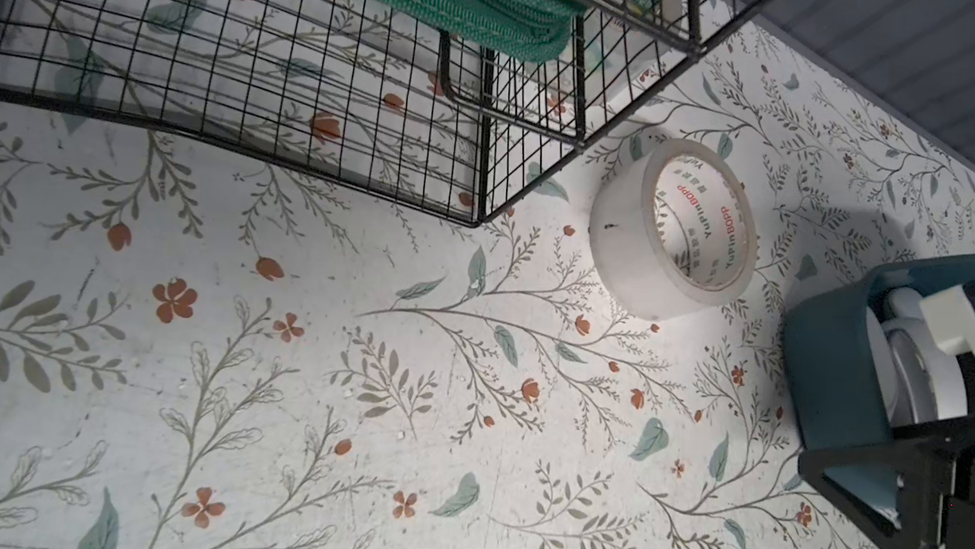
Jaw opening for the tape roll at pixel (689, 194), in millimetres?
I'd say 106 mm.
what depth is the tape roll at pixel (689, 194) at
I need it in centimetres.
Maybe 34.5 cm.
